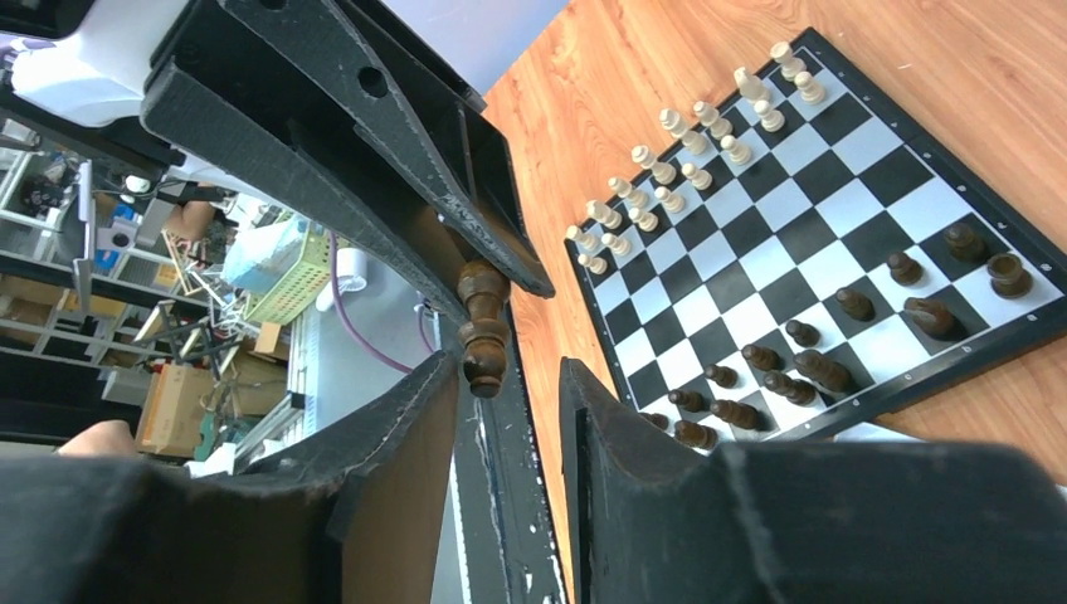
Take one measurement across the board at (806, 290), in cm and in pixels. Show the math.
Physical span ≈ 25.1 cm
Opposite edges: (664, 413), (959, 160)
Span in the image = √((959 − 664)² + (413 − 160)²) = 389 px
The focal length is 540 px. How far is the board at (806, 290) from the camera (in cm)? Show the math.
Distance = focal length × physical span ÷ span in the image = 540 × 25.1 ÷ 389 = 34.8 cm
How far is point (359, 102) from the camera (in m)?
0.156
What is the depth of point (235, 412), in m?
2.609
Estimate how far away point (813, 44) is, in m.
0.420
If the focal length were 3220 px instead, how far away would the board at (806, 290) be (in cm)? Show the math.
Distance = focal length × physical span ÷ span in the image = 3220 × 25.1 ÷ 389 = 207.8 cm
